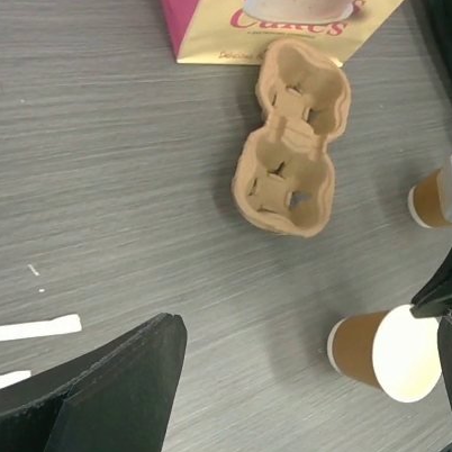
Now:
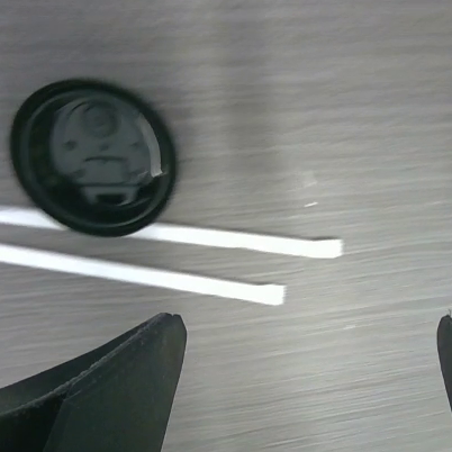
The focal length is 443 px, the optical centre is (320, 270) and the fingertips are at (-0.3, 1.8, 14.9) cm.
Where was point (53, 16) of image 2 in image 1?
out of view
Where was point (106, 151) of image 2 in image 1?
out of view
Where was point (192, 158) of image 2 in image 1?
out of view
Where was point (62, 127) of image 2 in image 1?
out of view
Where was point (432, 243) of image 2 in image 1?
[167, 299]
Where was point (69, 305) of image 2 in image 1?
out of view
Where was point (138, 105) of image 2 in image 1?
out of view
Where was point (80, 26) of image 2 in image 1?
out of view
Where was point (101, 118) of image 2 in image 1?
out of view
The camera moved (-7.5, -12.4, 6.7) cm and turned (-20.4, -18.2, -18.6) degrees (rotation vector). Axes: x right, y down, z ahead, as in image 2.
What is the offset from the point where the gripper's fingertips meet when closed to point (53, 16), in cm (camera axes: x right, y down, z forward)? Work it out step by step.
In image 1: out of view, so can't triangulate
Depth by eye ≈ 25.2 cm
Right of the camera ≈ -15.4 cm
Down from the camera ≈ -14.6 cm
From the fingertips = (right, down, depth) - fingertips = (-15.4, -14.6, 25.2) - (-0.3, 1.8, 14.9) = (-15.1, -16.4, 10.3) cm
Between the fingers? no
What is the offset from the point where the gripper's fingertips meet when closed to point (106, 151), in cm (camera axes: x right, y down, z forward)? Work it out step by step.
In image 1: out of view, so can't triangulate
Depth by eye ≈ 26.4 cm
Right of the camera ≈ -12.9 cm
Down from the camera ≈ -7.2 cm
From the fingertips = (right, down, depth) - fingertips = (-12.9, -7.2, 26.4) - (-0.3, 1.8, 14.9) = (-12.6, -9.0, 11.5) cm
Between the fingers? no
